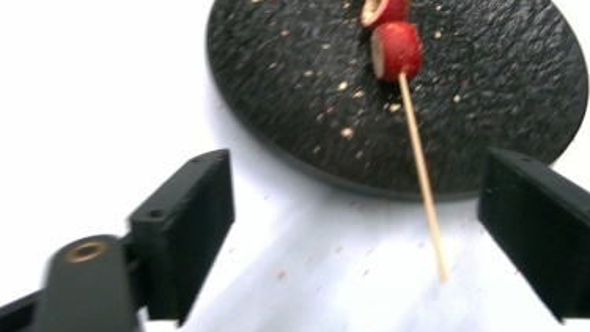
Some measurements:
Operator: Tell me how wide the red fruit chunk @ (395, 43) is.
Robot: 26 mm
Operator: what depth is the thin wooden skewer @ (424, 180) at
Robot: 143 mm
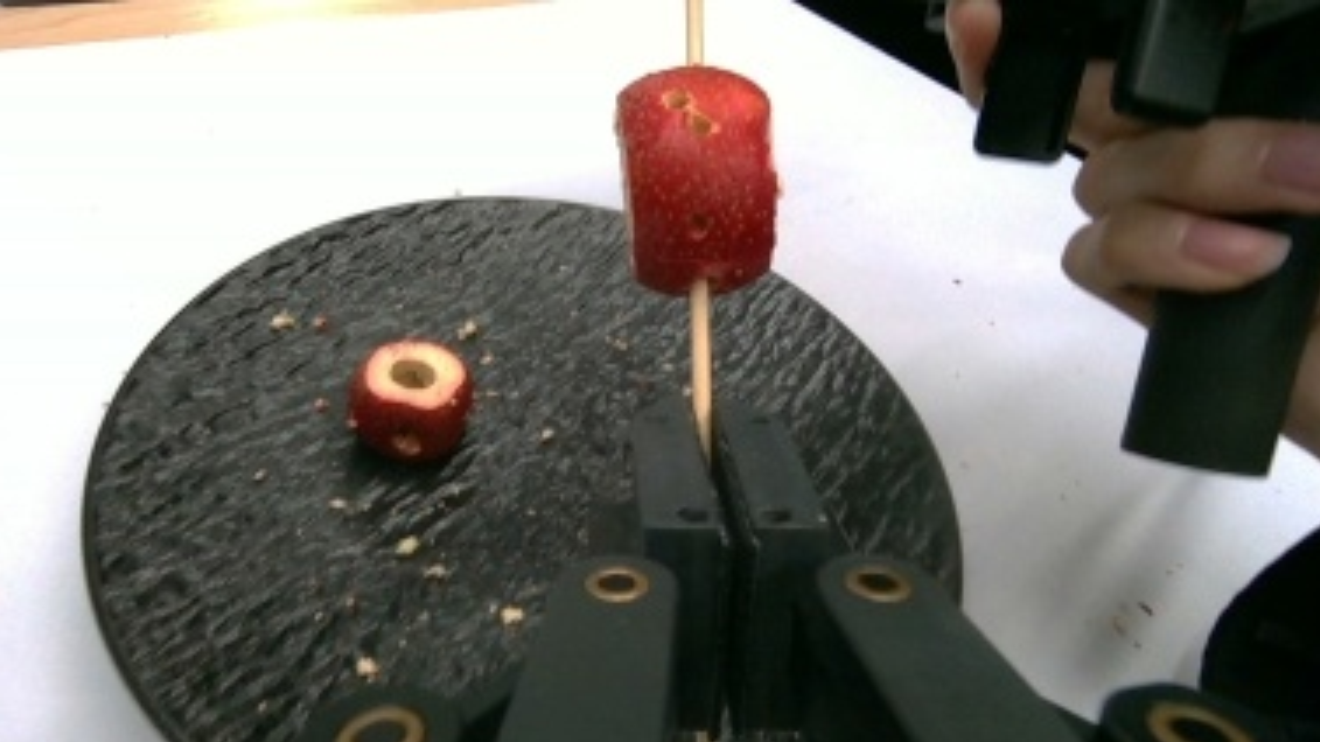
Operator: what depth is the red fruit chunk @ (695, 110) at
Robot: 83 mm
